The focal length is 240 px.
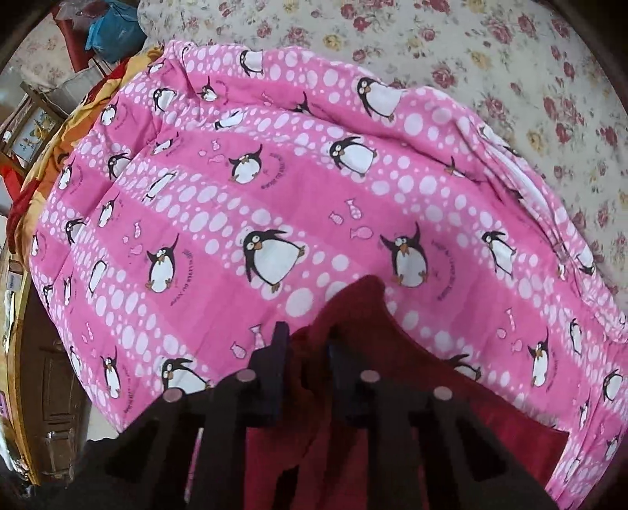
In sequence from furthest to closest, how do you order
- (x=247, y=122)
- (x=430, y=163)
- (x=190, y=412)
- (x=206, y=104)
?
(x=206, y=104), (x=247, y=122), (x=430, y=163), (x=190, y=412)

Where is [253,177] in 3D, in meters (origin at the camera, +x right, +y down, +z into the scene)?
(-0.052, -0.095, 0.233)

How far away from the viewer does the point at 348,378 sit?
7.9 centimetres

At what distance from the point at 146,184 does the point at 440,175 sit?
35.9cm

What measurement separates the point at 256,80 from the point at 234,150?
122 mm

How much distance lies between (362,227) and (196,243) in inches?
6.03

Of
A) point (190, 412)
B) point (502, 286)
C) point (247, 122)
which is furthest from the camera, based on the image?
point (247, 122)

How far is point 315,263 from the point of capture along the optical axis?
195mm

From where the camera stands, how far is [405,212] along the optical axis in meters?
0.207

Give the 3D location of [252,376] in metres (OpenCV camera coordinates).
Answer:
(-0.018, 0.037, 0.076)

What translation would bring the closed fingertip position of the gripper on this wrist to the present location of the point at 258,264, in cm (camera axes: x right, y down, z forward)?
(-3.8, -4.0, 6.8)

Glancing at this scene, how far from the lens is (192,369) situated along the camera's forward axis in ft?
0.562

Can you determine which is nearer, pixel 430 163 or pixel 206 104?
pixel 430 163

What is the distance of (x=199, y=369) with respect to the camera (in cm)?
17.1

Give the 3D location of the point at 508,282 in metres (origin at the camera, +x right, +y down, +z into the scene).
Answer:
(0.201, 0.014, 0.172)

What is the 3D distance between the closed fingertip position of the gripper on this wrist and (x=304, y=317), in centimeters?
4.9

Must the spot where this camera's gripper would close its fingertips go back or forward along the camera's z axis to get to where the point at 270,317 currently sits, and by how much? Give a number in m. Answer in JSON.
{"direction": "forward", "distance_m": 0.052}

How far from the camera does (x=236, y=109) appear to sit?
289mm

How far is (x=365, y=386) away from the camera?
0.071 m

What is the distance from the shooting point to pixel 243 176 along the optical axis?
9.25 inches

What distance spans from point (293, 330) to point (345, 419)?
11.3 cm

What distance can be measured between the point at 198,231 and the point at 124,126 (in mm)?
295

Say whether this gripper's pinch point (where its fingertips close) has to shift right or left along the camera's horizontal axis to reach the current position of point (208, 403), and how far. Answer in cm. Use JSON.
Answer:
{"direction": "left", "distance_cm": 3.3}

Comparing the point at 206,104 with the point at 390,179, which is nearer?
the point at 390,179

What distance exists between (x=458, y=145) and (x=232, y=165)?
0.800ft

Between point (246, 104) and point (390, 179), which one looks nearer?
point (390, 179)

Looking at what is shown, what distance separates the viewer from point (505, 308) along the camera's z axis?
0.534 feet
